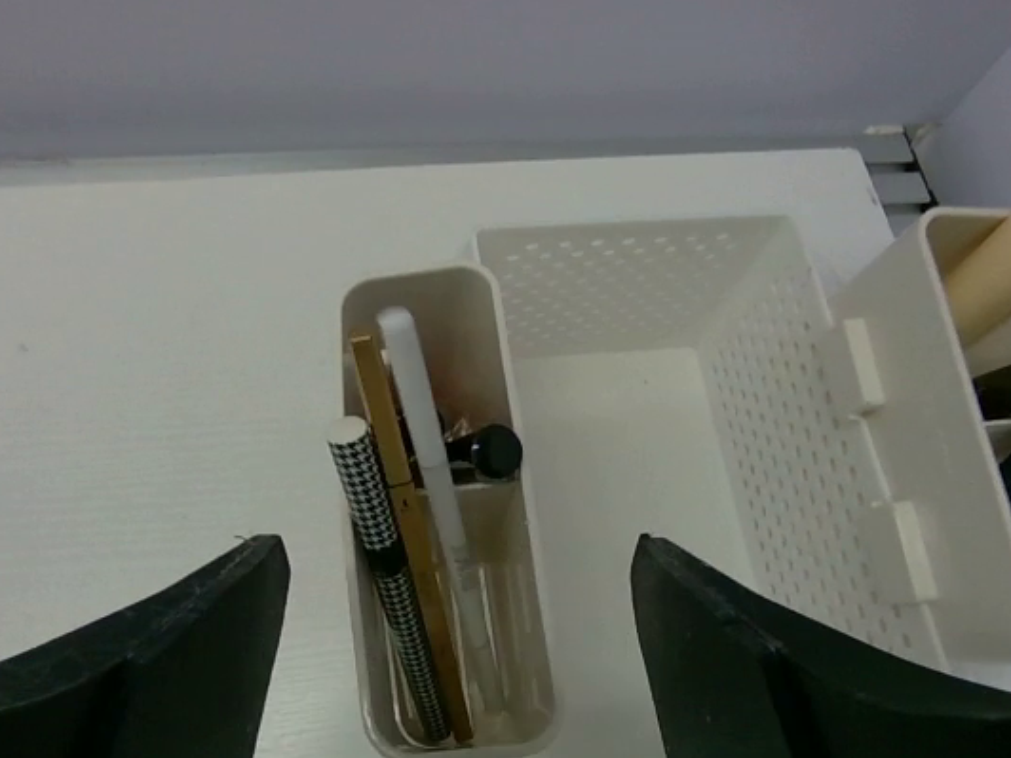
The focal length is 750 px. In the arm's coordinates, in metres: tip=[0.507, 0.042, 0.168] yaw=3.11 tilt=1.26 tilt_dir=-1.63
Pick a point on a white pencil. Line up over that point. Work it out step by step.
White pencil: at (428, 441)
Where the gripper would land: (444, 598)
Offset right in the image ≈ -0.006 m
Offset up in the image ≈ 0.028 m
Image right, in the arm's axes = (cos(yaw), sin(yaw)) = (cos(3.11), sin(3.11)) = (-1.000, 0.032)
Image up, in the arm's axes = (-sin(yaw), cos(yaw)) = (-0.032, -1.000)
Move = offset right × image right + offset up × image up = -0.006 × (-1.000, 0.032) + 0.028 × (-0.032, -1.000) = (0.005, -0.028) m
New position = tip + move = (0.507, 0.042) + (0.005, -0.028) = (0.512, 0.014) m
Length of the move = √(0.005² + (-0.028)²) = 0.028 m
Lined up to begin with (within 0.02 m)? 0.028 ≥ 0.02, so no
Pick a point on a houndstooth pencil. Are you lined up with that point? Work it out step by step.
Houndstooth pencil: at (384, 574)
Where the gripper would land: (444, 598)
Offset right in the image ≈ -0.015 m
Offset up in the image ≈ 0.004 m
Image right, in the arm's axes = (cos(yaw), sin(yaw)) = (cos(3.11), sin(3.11)) = (-1.000, 0.032)
Image up, in the arm's axes = (-sin(yaw), cos(yaw)) = (-0.032, -1.000)
Move = offset right × image right + offset up × image up = -0.015 × (-1.000, 0.032) + 0.004 × (-0.032, -1.000) = (0.015, -0.004) m
New position = tip + move = (0.507, 0.042) + (0.015, -0.004) = (0.522, 0.038) m
Length of the move = √(0.015² + (-0.004)²) = 0.016 m
Lined up (within 0.02 m)? 0.016 < 0.02, so yes
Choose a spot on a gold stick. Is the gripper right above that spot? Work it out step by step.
Gold stick: at (382, 422)
Where the gripper would land: (444, 598)
Offset right in the image ≈ -0.016 m
Offset up in the image ≈ 0.031 m
Image right, in the arm's axes = (cos(yaw), sin(yaw)) = (cos(3.11), sin(3.11)) = (-1.000, 0.032)
Image up, in the arm's axes = (-sin(yaw), cos(yaw)) = (-0.032, -1.000)
Move = offset right × image right + offset up × image up = -0.016 × (-1.000, 0.032) + 0.031 × (-0.032, -1.000) = (0.015, -0.032) m
New position = tip + move = (0.507, 0.042) + (0.015, -0.032) = (0.522, 0.010) m
Length of the move = √(0.015² + (-0.032)²) = 0.035 m
Lined up (within 0.02 m)? 0.035 ≥ 0.02, so no
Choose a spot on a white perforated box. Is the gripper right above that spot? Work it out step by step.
White perforated box: at (785, 403)
Where the gripper would land: (444, 598)
Offset right in the image ≈ 0.130 m
Offset up in the image ≈ 0.084 m
Image right, in the arm's axes = (cos(yaw), sin(yaw)) = (cos(3.11), sin(3.11)) = (-1.000, 0.032)
Image up, in the arm's axes = (-sin(yaw), cos(yaw)) = (-0.032, -1.000)
Move = offset right × image right + offset up × image up = 0.130 × (-1.000, 0.032) + 0.084 × (-0.032, -1.000) = (-0.133, -0.080) m
New position = tip + move = (0.507, 0.042) + (-0.133, -0.080) = (0.374, -0.038) m
Length of the move = √((-0.133)² + (-0.080)²) = 0.155 m
Lined up (within 0.02 m)? 0.155 ≥ 0.02, so no
